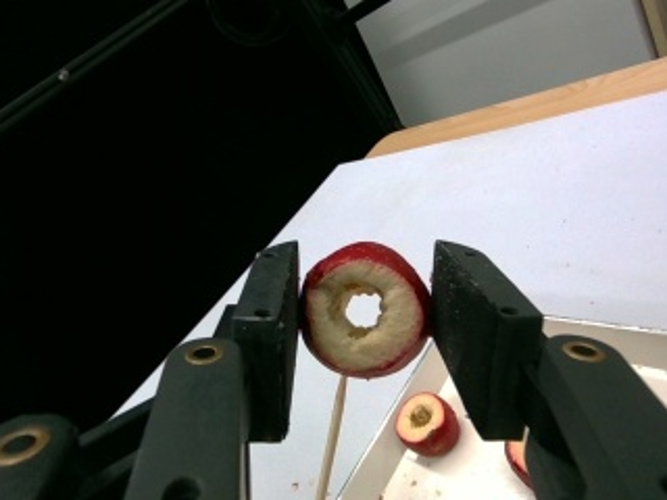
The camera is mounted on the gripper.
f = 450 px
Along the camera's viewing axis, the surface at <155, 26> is 114 cm out.
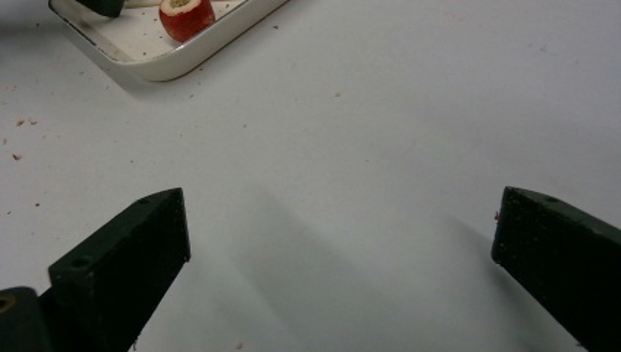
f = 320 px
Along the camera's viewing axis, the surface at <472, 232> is 11 cm out.
